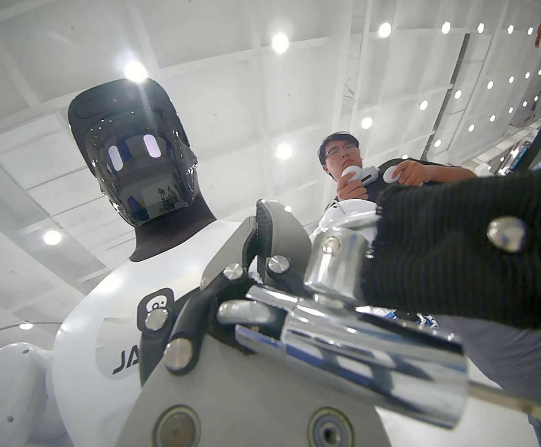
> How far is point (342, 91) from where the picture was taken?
It's about 338.1 cm away.
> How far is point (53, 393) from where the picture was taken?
It's about 15.3 cm away.
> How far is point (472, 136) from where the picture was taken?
It's about 412.7 cm away.
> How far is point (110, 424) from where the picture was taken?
It's about 12.7 cm away.
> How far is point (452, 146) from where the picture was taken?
It's about 422.5 cm away.
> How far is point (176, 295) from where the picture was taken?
It's about 16.8 cm away.
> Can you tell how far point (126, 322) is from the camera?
That's 15.6 cm.
